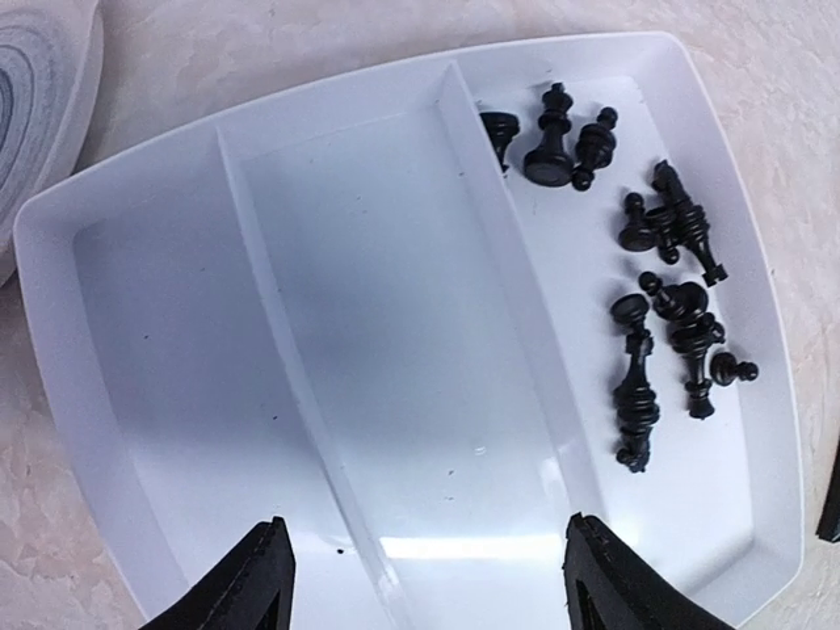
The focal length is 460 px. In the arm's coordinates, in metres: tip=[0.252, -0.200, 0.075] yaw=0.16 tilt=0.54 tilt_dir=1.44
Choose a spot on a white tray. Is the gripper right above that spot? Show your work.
White tray: at (393, 328)
Where the gripper would land: (393, 467)
Error right in the image ~ 0.001 m
Error up in the image ~ 0.051 m
Image right, in the arm's axes = (cos(yaw), sin(yaw)) = (cos(0.16), sin(0.16)) = (0.987, 0.159)
Image up, in the arm's axes = (-sin(yaw), cos(yaw)) = (-0.159, 0.987)
Move = error right * image right + error up * image up = 0.001 * (0.987, 0.159) + 0.051 * (-0.159, 0.987) = (-0.007, 0.050) m
Goal = tip + move = (0.252, -0.200) + (-0.007, 0.050) = (0.245, -0.150) m
Length of the move = sqrt((-0.007)**2 + 0.050**2) = 0.050 m
Lined up (within 0.02 m)? 0.050 >= 0.02, so no
